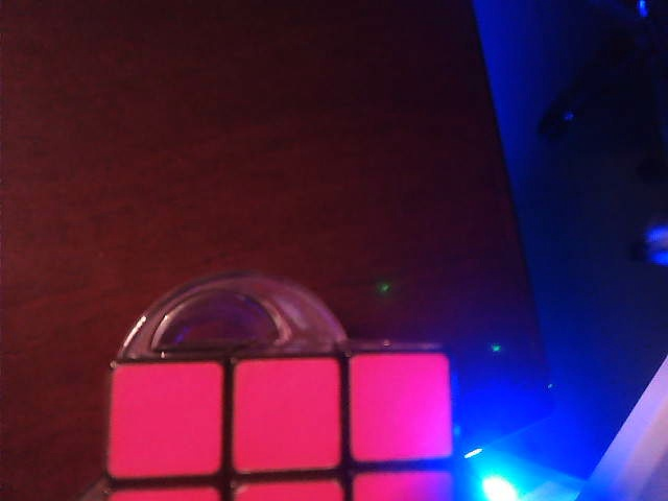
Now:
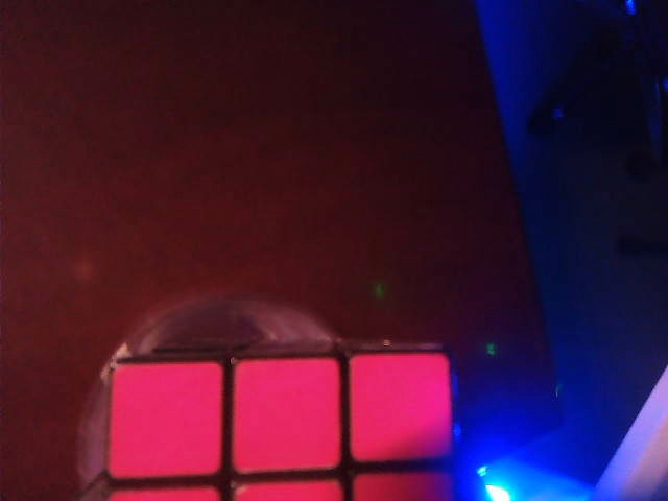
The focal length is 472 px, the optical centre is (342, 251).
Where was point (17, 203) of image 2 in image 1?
[50, 189]
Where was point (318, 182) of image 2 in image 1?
[322, 175]
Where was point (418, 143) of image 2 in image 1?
[417, 141]
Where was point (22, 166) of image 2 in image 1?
[55, 156]
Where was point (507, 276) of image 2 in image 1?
[502, 267]
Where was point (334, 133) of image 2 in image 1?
[338, 130]
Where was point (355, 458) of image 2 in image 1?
moved
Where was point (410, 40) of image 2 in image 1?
[411, 44]
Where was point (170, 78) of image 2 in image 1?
[188, 79]
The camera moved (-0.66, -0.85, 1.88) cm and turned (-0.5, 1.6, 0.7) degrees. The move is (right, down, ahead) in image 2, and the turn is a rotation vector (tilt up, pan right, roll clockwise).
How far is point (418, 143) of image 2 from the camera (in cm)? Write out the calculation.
Same point in image 1: (417, 141)
Lens distortion: small
With the camera's turn undone = (417, 141) rotated by (0.5, -1.6, -0.7) degrees = (402, 136)
Shift in x = 402 − 418 = -16 px
Pixels from centre = 402 − 342 = 60 px
Depth = (focal length × move right − pixels from centre × move ahead) ÷ shift = (472 × (-0.66) − 60 × 1.88) ÷ (-16) = (-311.52 − 112.8) ÷ (-16) = -424.32 ÷ (-16) = 26.5 cm
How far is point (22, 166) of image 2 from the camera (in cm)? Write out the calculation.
Same point in image 1: (55, 156)
Lens distortion: small
With the camera's turn undone = (55, 156) rotated by (0.5, -1.6, -0.7) degrees = (35, 154)
Shift in x = 35 − 22 = 13 px
Pixels from centre = 35 − 342 = -307 px
Depth = (focal length × move right − pixels from centre × move ahead) ÷ shift = (472 × (-0.66) − (-307) × 1.88) ÷ 13 = (-311.52 − (-577.16)) ÷ 13 = 265.64 ÷ 13 = 20.4 cm
